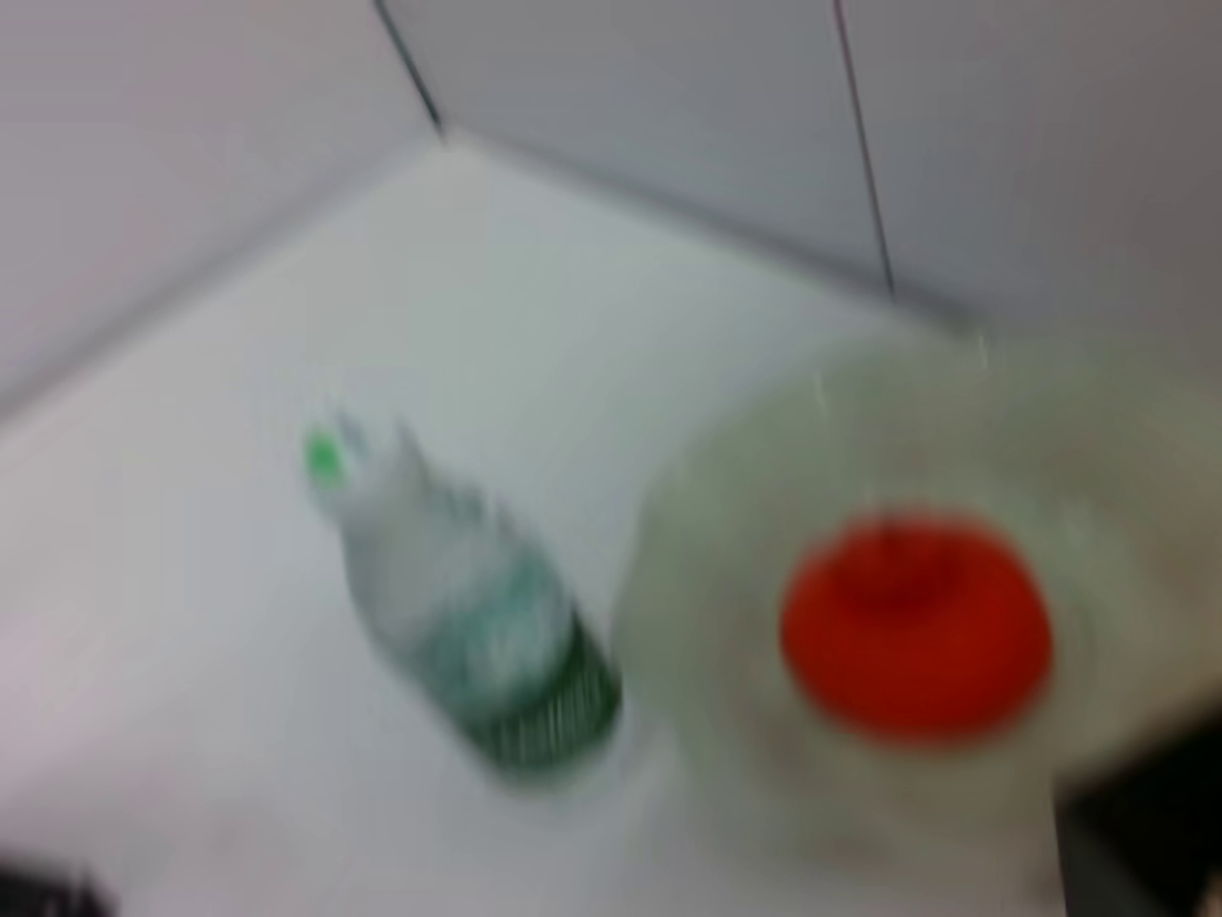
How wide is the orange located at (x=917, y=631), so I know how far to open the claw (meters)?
0.082 meters
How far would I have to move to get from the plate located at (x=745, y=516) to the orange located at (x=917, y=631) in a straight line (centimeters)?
9.0 centimeters
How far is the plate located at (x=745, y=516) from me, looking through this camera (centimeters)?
42.9 centimeters
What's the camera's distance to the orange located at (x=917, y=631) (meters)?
0.358 meters
